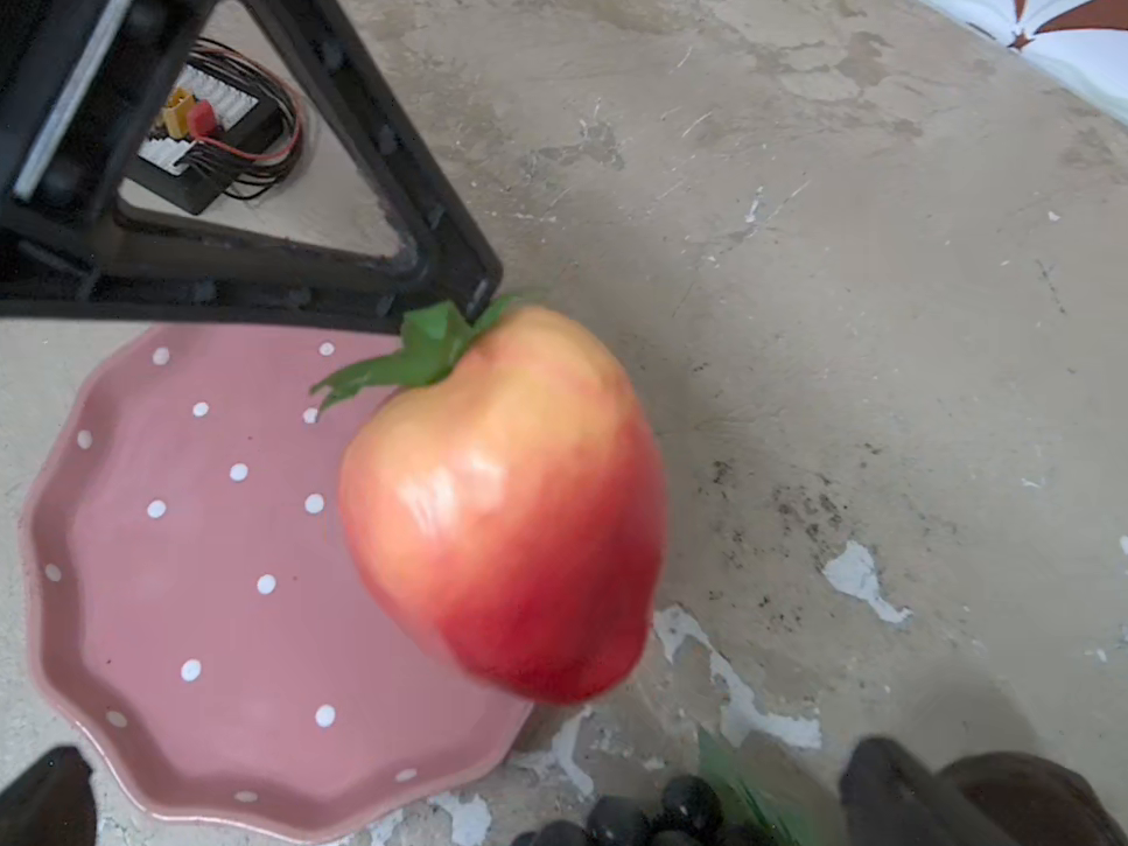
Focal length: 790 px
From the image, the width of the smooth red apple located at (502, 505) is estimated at 0.056 m.
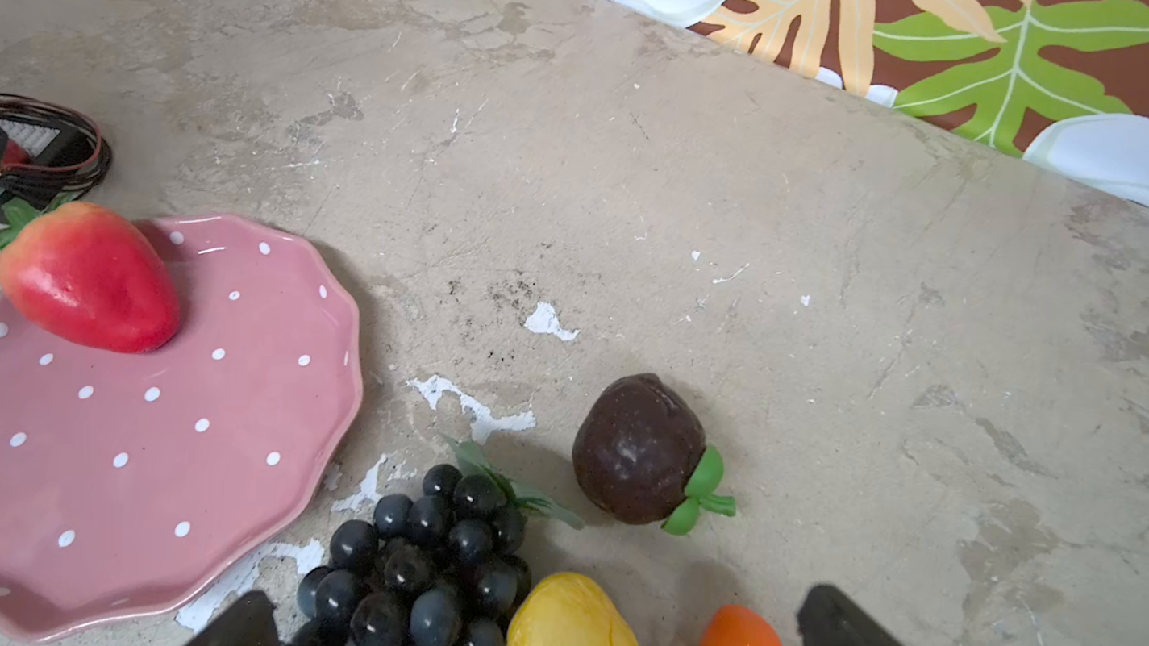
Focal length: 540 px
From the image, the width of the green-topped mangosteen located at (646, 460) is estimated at 0.057 m.
